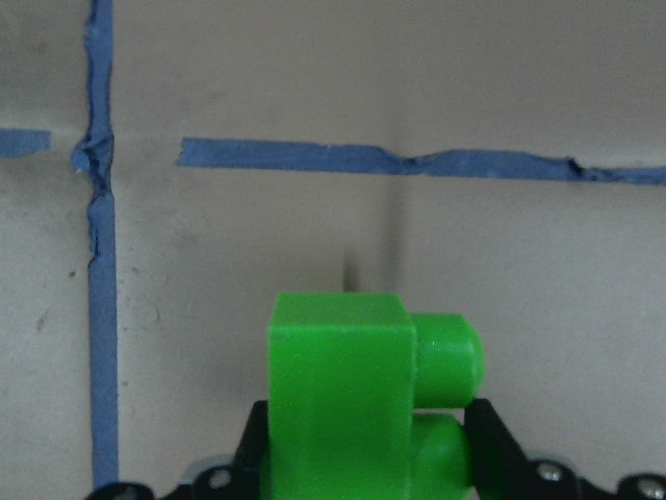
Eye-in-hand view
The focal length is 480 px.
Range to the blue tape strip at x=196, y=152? The blue tape strip at x=196, y=152 lies at roughly 0.176 metres from the camera.
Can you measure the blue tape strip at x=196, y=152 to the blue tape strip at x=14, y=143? The distance separating the blue tape strip at x=196, y=152 and the blue tape strip at x=14, y=143 is roughly 0.065 metres.
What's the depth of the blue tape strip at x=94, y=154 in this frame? From where the picture was taken, the blue tape strip at x=94, y=154 is about 0.175 metres away.
